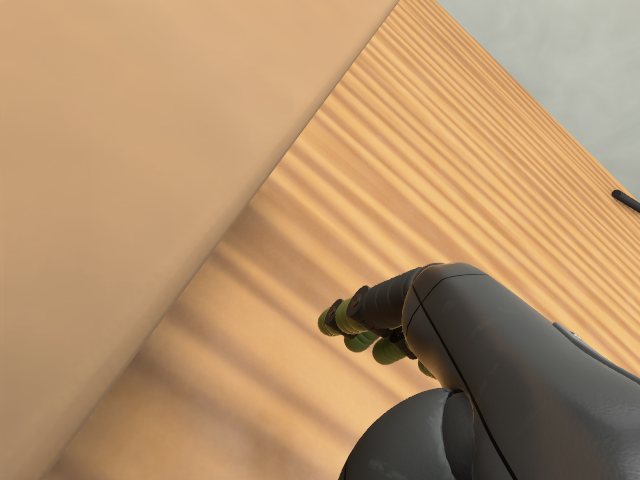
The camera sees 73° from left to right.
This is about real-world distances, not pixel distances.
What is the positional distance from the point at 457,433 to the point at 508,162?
87.6 cm

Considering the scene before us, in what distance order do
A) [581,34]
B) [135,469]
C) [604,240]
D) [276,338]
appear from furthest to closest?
[581,34]
[604,240]
[276,338]
[135,469]

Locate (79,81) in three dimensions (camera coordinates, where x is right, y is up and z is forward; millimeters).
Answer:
(-15, 10, 26)

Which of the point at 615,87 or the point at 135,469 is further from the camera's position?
the point at 615,87

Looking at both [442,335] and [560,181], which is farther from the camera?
[560,181]

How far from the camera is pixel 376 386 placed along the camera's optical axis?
0.371 m

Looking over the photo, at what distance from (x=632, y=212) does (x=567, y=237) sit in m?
0.621

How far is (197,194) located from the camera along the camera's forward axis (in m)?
0.027

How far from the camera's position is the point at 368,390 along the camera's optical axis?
1.194 ft

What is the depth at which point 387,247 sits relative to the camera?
1.587 ft

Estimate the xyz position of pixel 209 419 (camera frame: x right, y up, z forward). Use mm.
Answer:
(-71, -116, 277)

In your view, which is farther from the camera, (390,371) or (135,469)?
(390,371)

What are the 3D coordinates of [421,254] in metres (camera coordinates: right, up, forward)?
(0.122, -0.017, 0.516)

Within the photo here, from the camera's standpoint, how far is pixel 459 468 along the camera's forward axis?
0.280 feet

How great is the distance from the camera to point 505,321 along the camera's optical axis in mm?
100

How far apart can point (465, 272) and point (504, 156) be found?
83.2cm

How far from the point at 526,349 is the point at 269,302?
27.7cm

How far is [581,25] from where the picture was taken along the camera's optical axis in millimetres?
2642

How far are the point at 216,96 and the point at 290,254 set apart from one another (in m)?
0.361

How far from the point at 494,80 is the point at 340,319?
44.90 inches

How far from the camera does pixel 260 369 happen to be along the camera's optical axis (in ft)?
1.038

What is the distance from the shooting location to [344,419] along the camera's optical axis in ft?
1.101

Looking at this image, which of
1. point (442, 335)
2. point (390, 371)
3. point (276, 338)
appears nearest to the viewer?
point (442, 335)
